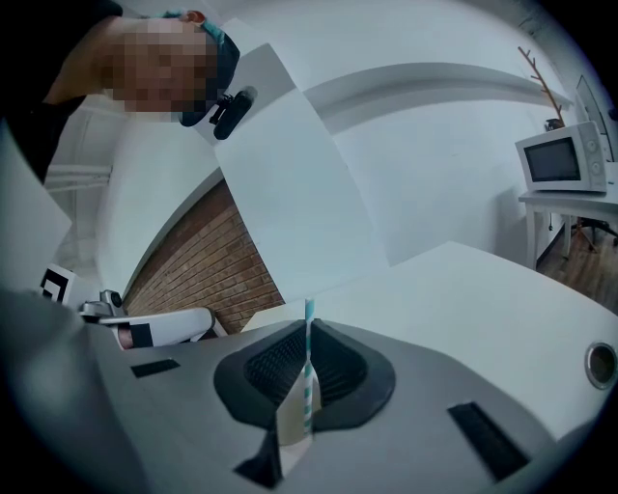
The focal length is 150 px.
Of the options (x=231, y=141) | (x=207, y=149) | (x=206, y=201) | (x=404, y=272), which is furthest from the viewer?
(x=206, y=201)

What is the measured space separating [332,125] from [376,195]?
0.362 metres

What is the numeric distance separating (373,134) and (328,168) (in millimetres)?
337

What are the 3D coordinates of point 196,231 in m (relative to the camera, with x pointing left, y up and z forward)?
(0.704, 0.097, 0.772)

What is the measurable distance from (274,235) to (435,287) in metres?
0.504

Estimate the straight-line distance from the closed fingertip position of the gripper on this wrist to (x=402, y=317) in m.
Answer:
0.293

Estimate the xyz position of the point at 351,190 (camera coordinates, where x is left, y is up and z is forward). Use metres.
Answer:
(-0.128, 0.170, 0.415)

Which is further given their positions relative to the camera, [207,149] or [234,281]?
[234,281]

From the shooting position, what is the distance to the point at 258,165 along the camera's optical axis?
1.468 feet

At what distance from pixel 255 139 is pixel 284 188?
219 mm

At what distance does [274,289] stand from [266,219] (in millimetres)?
428

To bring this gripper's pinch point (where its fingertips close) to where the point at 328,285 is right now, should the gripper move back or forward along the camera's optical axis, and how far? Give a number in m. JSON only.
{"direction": "forward", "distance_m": 0.390}

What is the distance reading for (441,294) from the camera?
26.8cm

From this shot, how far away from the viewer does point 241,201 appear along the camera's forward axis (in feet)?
1.602

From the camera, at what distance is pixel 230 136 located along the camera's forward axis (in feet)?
1.437

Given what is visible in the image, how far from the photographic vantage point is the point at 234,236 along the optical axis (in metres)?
0.733

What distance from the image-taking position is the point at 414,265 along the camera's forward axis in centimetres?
39.5

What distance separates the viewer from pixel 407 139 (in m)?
0.482

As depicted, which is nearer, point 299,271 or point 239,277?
point 299,271

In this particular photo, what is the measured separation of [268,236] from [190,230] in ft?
2.240

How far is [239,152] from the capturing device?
1.468 ft

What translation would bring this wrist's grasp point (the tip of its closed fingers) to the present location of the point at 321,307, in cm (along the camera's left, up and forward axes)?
(-4.3, -13.7, 32.9)

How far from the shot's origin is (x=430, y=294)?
290mm

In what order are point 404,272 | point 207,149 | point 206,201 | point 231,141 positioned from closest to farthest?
point 404,272 < point 231,141 < point 207,149 < point 206,201

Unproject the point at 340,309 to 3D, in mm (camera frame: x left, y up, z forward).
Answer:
(-86, -177, 387)

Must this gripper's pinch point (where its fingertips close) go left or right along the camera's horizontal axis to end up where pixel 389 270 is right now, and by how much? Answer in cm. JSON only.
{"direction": "right", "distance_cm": 26.8}

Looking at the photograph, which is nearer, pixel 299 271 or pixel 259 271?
pixel 299 271
